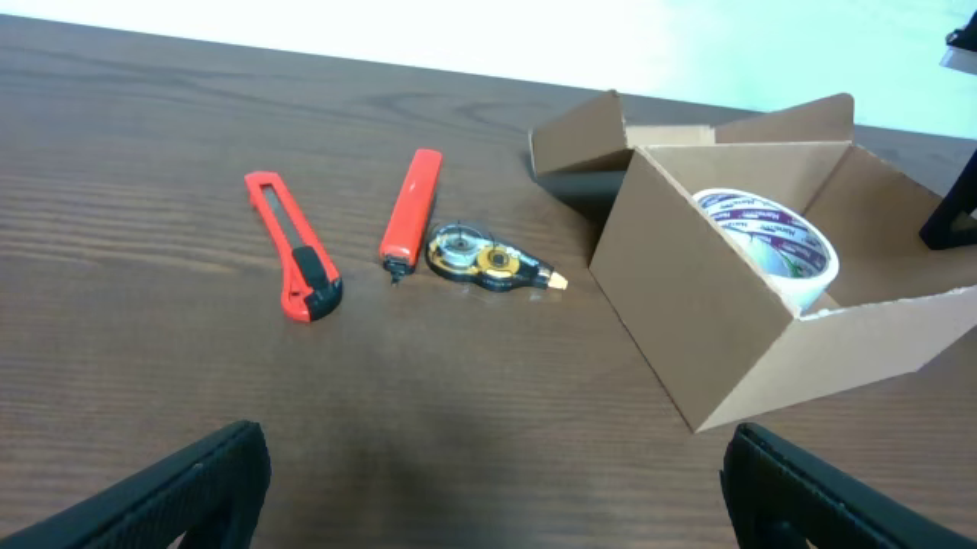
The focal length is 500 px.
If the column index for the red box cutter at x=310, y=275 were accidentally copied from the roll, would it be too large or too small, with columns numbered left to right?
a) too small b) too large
b)
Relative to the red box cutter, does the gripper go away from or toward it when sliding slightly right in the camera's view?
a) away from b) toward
a)
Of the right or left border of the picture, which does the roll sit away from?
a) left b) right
a)
